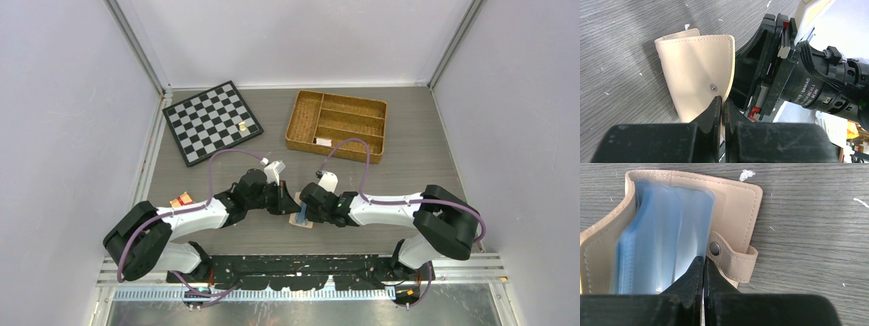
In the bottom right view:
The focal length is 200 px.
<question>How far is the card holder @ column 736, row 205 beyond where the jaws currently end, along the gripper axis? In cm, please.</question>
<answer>1.5 cm</answer>
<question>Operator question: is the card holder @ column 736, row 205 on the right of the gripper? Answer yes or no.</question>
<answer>yes</answer>
